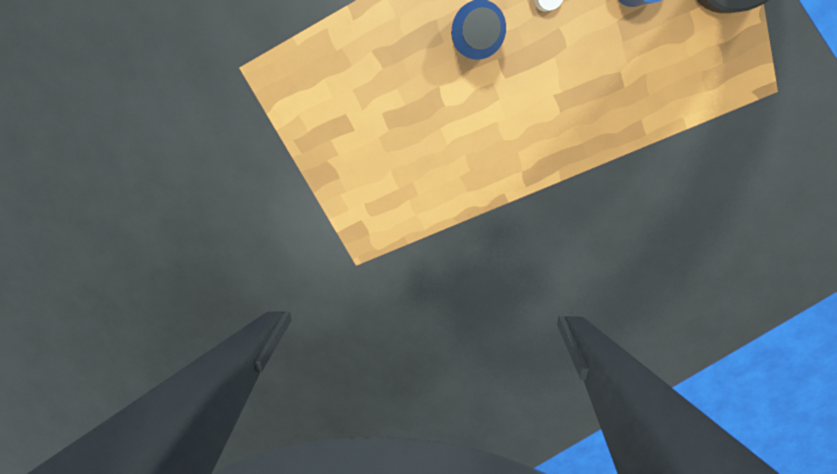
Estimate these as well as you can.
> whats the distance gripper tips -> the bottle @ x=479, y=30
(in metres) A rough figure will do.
0.27 m
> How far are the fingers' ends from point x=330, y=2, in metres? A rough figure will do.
0.41 m
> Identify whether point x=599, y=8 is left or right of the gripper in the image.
Right
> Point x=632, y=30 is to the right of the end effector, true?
Yes
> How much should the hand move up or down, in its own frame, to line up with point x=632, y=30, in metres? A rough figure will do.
0.11 m up
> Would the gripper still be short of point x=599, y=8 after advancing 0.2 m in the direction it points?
Yes
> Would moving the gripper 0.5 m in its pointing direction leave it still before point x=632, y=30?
No
